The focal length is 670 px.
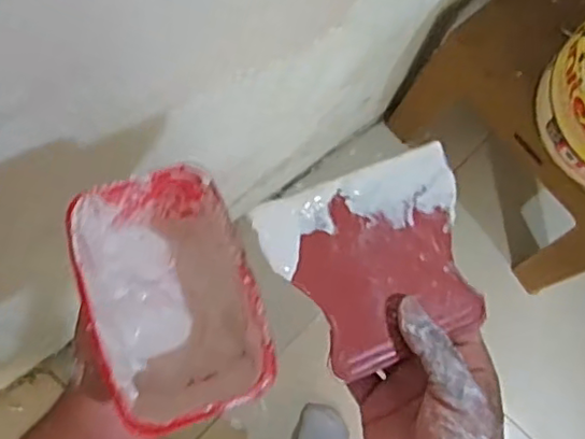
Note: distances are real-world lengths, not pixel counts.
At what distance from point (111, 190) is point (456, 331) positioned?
0.234m

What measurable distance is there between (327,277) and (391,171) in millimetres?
74

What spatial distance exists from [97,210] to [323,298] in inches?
6.85

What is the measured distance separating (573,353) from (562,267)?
1.046 feet

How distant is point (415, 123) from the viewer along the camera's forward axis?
59.68 inches

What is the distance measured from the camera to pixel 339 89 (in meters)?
1.097

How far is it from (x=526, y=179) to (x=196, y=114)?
924 millimetres

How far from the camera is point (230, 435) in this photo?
1398 mm

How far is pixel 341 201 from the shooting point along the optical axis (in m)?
0.385

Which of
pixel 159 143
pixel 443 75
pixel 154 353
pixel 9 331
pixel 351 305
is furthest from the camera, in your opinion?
pixel 443 75

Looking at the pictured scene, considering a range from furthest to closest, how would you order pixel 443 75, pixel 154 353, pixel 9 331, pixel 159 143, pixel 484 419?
1. pixel 443 75
2. pixel 9 331
3. pixel 159 143
4. pixel 154 353
5. pixel 484 419

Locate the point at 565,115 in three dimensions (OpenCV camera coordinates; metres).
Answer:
(0.385, -0.147, 0.949)

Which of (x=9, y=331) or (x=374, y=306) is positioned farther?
(x=9, y=331)

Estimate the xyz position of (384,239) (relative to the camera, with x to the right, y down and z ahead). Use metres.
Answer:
(0.053, 0.011, 0.384)

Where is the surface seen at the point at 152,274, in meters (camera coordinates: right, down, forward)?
(-0.103, 0.041, 0.493)

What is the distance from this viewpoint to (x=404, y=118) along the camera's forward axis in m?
1.524

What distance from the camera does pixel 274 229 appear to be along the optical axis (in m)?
0.375

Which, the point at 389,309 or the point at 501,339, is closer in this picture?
the point at 389,309

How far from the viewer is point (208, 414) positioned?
39.1 centimetres

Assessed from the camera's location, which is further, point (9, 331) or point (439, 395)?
point (9, 331)

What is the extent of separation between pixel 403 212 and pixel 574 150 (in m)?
0.676

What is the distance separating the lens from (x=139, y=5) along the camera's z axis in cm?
52.1

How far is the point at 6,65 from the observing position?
48.2 cm
